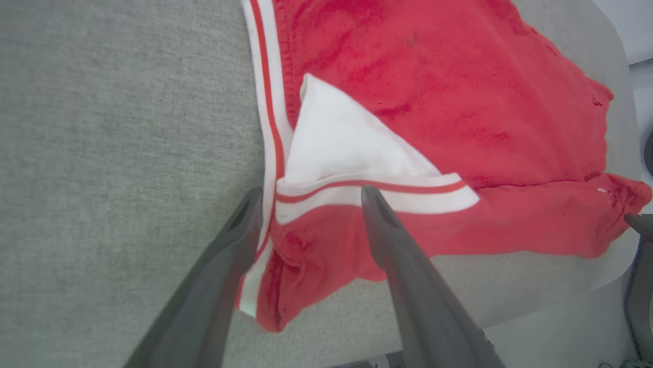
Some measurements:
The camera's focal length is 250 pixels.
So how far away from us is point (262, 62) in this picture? 13.3 cm
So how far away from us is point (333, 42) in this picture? 15.2 cm
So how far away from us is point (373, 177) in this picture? 14.8 cm
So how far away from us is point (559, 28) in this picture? 26.7 cm
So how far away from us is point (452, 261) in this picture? 20.4 cm
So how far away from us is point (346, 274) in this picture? 14.6 cm
